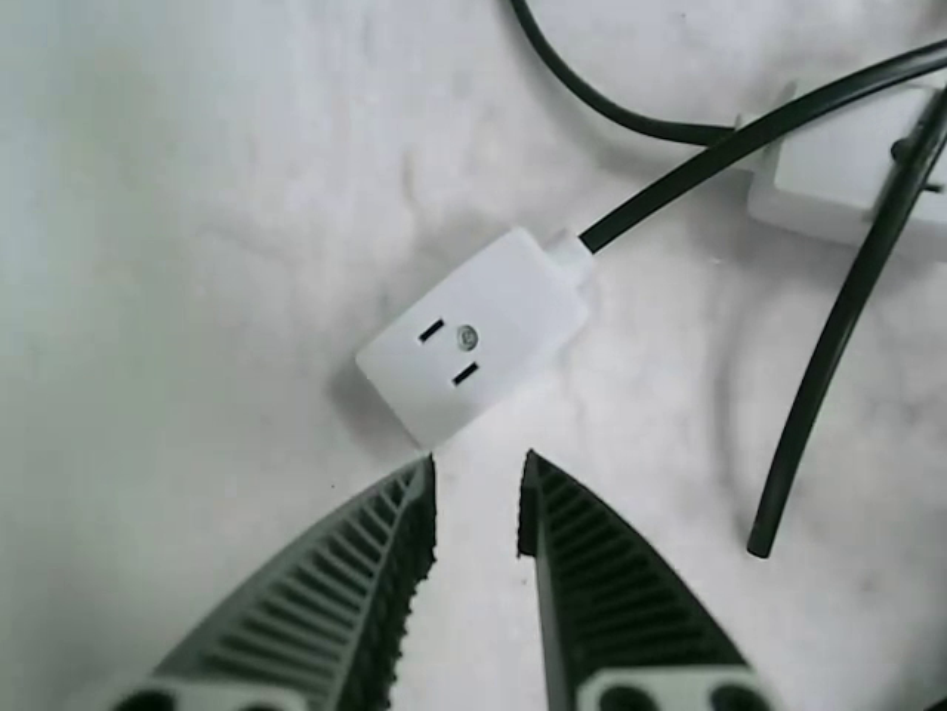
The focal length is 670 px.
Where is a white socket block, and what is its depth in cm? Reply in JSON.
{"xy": [494, 322], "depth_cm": 12.9}
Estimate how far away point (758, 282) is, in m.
0.140
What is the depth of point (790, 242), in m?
0.139
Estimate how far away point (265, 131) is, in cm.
14.8
